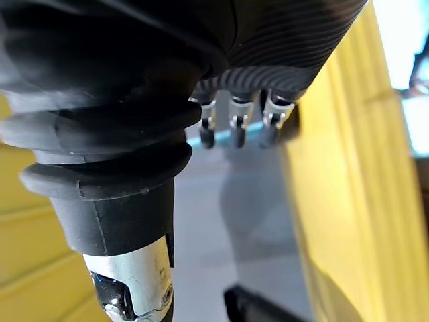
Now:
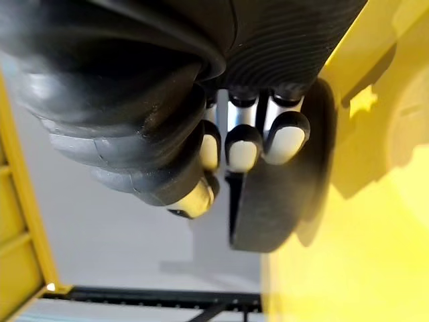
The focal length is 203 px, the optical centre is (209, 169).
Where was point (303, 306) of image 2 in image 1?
out of view
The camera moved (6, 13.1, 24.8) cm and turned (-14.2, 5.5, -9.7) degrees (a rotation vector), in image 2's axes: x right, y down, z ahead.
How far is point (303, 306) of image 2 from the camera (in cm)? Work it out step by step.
Same point in image 1: out of view, so can't triangulate
Depth by eye ≈ 17.5 cm
